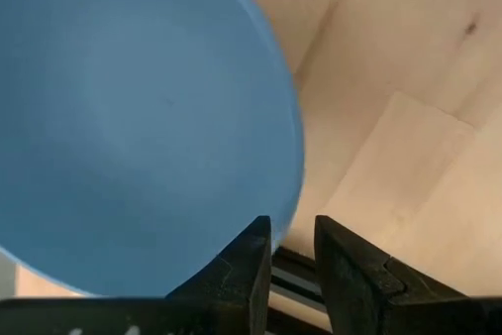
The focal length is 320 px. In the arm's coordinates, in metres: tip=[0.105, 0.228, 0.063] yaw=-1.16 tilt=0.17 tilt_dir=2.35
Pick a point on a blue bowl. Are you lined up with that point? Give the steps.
Blue bowl: pixel (127, 132)
Where the gripper would land: (310, 159)
Offset right in the picture: about -0.094 m
Offset up in the picture: about 0.016 m
Picture right, in the arm's axes = (cos(yaw), sin(yaw)) = (cos(-1.16), sin(-1.16)) = (0.399, -0.917)
Picture up, in the arm's axes = (-sin(yaw), cos(yaw)) = (0.917, 0.399)
Move = offset right * picture right + offset up * picture up = -0.094 * (0.399, -0.917) + 0.016 * (0.917, 0.399) = (-0.023, 0.093) m
Target = tip + move = (0.105, 0.228) + (-0.023, 0.093) = (0.082, 0.321) m
Distance to move = sqrt((-0.023)^2 + 0.093^2) = 0.096 m
Lined up (within 0.02 m)? 0.096 >= 0.02, so no
